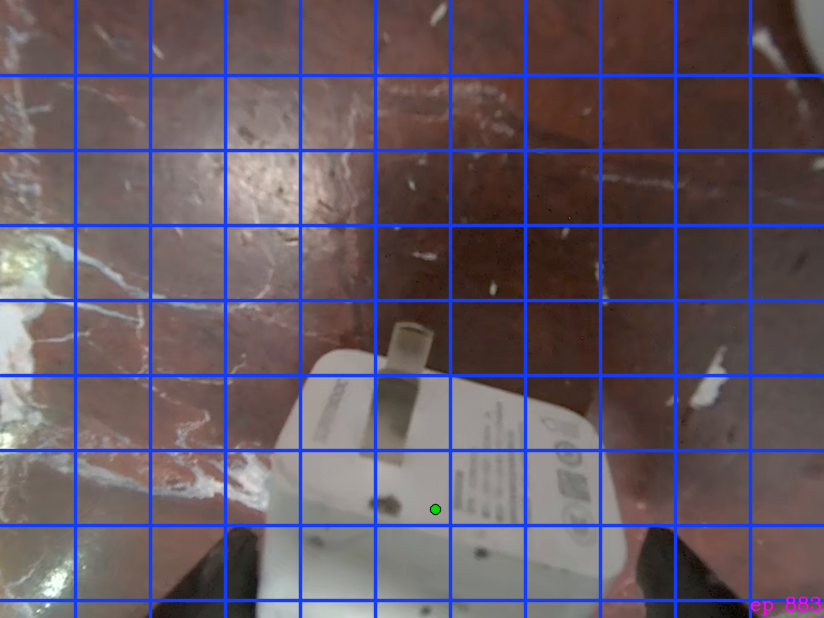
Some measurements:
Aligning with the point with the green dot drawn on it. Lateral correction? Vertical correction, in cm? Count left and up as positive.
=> +0.0, +2.6
